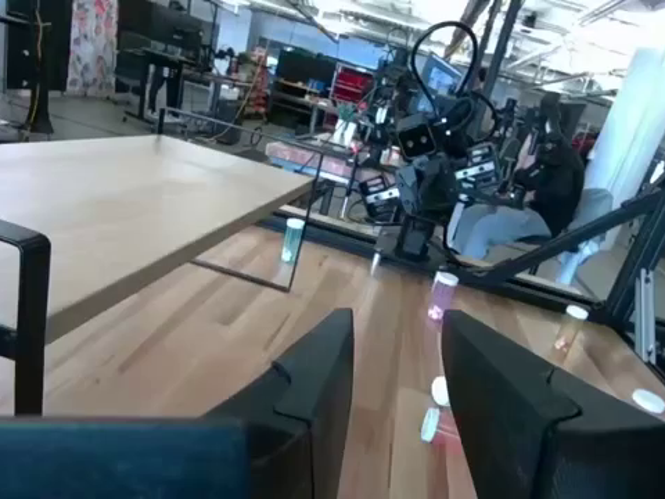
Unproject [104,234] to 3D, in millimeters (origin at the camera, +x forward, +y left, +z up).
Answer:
(241, 118, 8)

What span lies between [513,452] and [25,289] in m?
0.15

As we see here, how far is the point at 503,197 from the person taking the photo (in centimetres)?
59.1

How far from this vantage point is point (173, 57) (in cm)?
406.4

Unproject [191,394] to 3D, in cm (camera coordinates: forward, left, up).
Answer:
(36.0, 11.0, -11.4)

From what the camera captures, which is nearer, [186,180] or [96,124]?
[186,180]

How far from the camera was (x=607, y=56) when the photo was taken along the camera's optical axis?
342.8 centimetres

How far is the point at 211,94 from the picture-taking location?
13.208 ft

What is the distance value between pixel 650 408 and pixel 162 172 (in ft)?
1.56

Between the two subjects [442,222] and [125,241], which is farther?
[442,222]

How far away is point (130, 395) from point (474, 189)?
458mm

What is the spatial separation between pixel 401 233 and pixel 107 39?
4.33 metres

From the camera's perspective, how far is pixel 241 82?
3.95m

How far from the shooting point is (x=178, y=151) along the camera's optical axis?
1.576 feet

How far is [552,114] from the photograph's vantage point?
64.5cm

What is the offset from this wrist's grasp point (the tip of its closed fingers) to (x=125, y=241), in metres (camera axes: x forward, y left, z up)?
(0.132, 0.125, 0.024)

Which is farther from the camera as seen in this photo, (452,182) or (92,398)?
(452,182)

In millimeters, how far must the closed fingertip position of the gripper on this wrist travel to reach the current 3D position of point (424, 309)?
524

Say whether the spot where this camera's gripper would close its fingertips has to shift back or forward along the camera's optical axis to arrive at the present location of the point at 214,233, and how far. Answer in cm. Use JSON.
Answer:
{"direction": "forward", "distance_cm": 17.8}

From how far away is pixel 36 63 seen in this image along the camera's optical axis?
360.3cm

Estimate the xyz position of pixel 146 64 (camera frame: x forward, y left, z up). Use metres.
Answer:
(4.113, 1.650, 1.649)

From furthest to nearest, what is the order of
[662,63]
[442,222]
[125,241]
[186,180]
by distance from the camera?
[662,63] → [442,222] → [186,180] → [125,241]

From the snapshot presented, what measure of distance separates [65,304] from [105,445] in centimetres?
16.3

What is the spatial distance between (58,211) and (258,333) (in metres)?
0.24

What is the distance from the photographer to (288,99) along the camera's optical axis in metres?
3.98

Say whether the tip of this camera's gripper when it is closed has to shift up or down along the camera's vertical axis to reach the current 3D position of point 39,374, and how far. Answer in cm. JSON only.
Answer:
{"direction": "down", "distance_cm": 2.3}

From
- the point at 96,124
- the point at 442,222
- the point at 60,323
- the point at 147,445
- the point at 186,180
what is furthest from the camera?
the point at 96,124
